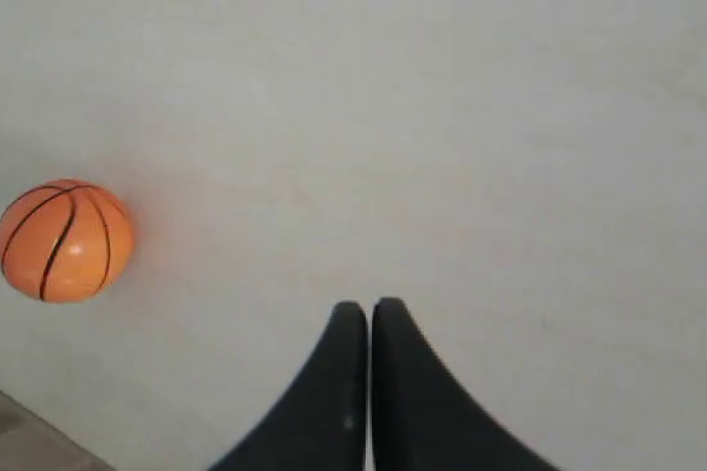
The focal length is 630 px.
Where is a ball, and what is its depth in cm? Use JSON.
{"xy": [64, 238], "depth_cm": 28.9}
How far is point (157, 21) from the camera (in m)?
0.329
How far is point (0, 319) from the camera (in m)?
0.394
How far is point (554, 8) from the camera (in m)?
0.230
